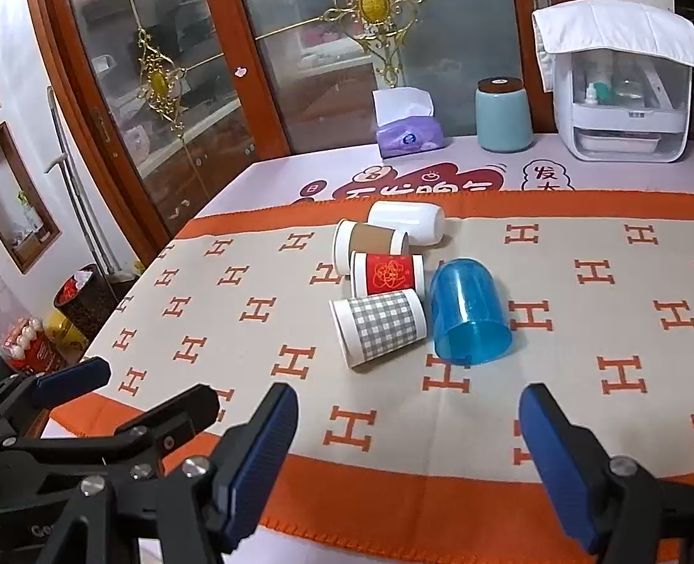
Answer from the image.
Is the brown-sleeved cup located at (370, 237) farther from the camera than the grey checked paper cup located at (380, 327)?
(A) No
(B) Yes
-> B
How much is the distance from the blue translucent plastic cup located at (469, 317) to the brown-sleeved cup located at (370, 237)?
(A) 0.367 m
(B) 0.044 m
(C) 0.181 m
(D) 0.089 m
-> C
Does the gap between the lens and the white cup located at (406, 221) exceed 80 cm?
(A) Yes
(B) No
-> B
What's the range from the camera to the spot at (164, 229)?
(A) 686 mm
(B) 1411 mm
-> B
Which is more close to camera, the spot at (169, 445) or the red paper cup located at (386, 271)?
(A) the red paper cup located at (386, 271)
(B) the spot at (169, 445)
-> B
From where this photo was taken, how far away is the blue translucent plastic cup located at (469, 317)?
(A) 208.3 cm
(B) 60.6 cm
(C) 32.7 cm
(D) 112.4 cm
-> C
